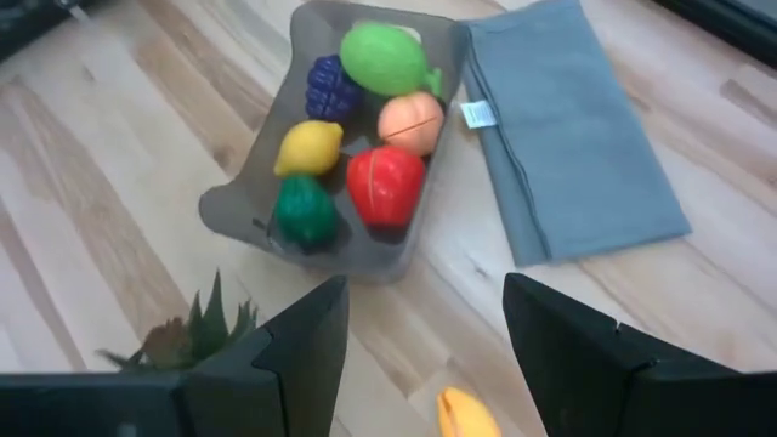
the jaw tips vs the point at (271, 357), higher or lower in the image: higher
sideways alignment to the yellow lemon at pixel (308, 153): left: 7.4 centimetres
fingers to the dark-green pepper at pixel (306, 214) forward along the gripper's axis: 16.7 centimetres
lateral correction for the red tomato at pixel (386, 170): left: 1.3 centimetres
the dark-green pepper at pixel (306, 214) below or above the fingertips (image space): above
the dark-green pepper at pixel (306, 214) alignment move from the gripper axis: left: 7.0 centimetres; down: 3.9 centimetres
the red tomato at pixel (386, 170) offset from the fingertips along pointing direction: 17.5 centimetres
